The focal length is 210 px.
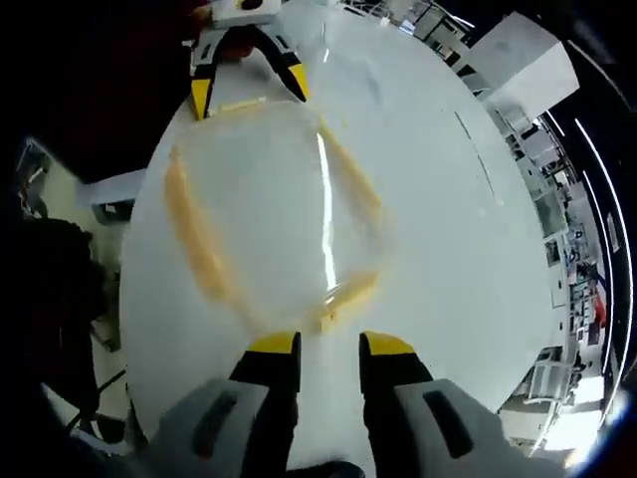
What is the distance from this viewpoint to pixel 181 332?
0.385 ft

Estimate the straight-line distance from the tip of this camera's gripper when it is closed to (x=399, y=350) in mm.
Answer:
44

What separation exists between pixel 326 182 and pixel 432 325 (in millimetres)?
188

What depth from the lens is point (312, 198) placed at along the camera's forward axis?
7.37 inches

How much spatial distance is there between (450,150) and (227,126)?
0.375 metres

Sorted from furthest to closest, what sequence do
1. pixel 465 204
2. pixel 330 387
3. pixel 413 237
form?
pixel 465 204 > pixel 413 237 > pixel 330 387

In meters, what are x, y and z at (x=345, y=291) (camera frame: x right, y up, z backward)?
(0.013, -0.041, -0.175)

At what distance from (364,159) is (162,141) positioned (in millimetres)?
226

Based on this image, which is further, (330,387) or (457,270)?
(457,270)

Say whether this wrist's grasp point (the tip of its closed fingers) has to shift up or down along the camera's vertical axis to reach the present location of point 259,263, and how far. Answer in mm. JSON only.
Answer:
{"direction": "up", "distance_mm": 40}

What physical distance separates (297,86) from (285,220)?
0.558ft

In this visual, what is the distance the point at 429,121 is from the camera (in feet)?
1.105

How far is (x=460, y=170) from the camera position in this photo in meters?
0.321

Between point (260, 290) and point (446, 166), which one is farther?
point (446, 166)

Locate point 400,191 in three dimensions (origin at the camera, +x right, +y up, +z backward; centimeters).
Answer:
(8.2, 6.0, -23.4)

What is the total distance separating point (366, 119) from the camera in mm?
254

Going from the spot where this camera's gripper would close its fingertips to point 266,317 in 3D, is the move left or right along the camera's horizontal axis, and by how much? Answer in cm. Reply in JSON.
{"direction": "left", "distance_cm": 6.0}

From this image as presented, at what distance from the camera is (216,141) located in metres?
0.167

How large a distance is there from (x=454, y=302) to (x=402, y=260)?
99mm

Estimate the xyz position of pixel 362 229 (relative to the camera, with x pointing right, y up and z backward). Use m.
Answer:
(0.030, 0.013, -0.198)

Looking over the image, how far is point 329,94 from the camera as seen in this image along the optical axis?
0.247 meters

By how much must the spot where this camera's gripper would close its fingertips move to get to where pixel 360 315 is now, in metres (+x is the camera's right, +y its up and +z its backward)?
(0.014, -0.007, -0.046)

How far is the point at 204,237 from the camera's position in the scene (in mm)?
143

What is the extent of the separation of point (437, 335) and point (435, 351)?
0.019 metres

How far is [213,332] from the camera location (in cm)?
12.8

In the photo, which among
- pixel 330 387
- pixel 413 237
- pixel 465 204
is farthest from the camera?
pixel 465 204

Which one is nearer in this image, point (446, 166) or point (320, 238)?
point (320, 238)
